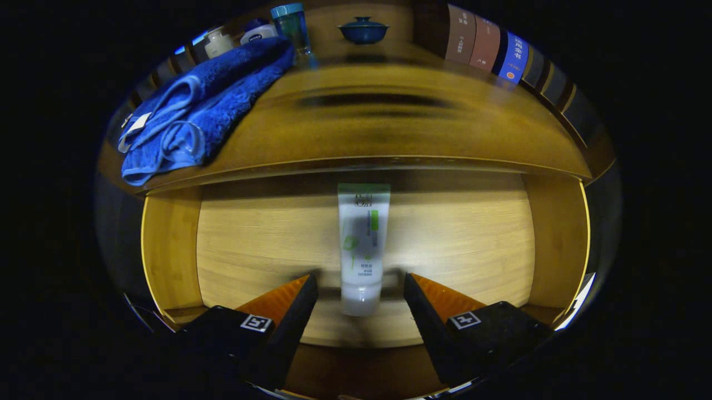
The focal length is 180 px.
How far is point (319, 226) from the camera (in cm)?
19.0
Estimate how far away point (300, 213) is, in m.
0.194
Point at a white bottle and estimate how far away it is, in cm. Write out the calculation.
Location: (364, 198)
Edges: (340, 250), (384, 250)
Size in pixels = 384 - 340 = 44 px
Physical size ≈ 4.3 cm
Distance from the camera = focal length · physical size / size in pixels = 180 · 4.3 / 44 = 17.6 cm
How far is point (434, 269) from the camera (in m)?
0.174
